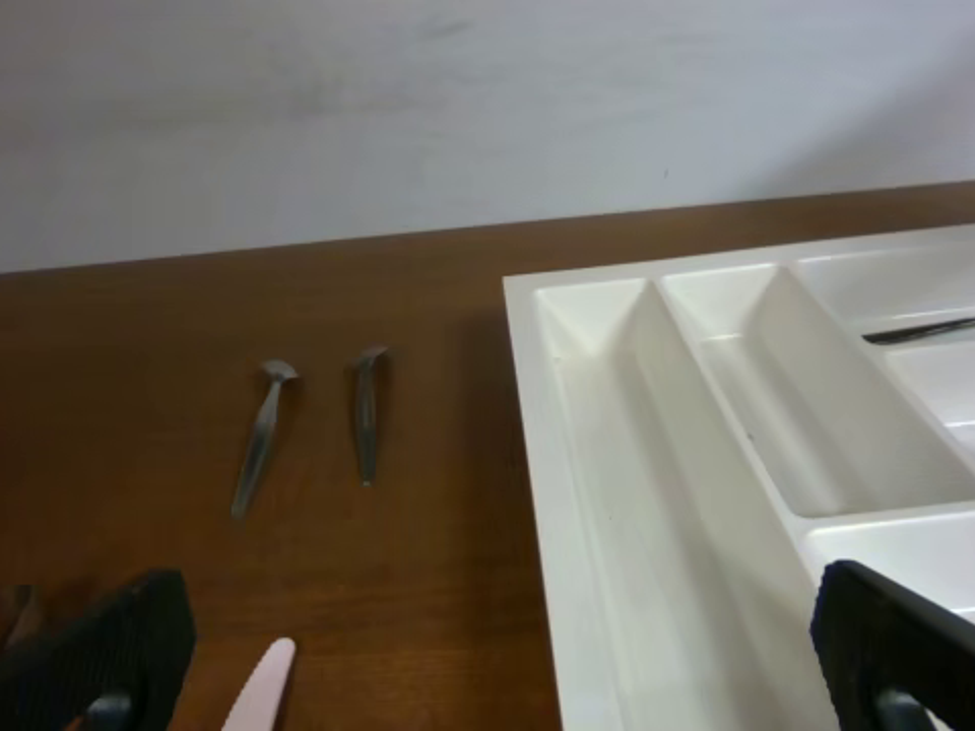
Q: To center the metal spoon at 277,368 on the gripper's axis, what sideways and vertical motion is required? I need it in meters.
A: left by 0.153 meters and down by 0.121 meters
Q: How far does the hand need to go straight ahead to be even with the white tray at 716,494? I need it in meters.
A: 0.183 meters
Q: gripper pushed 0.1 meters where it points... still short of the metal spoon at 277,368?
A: yep
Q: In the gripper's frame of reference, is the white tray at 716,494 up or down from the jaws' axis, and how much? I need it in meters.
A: down by 0.119 meters
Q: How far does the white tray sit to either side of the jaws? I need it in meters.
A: right by 0.099 meters
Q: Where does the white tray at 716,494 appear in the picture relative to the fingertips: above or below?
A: above
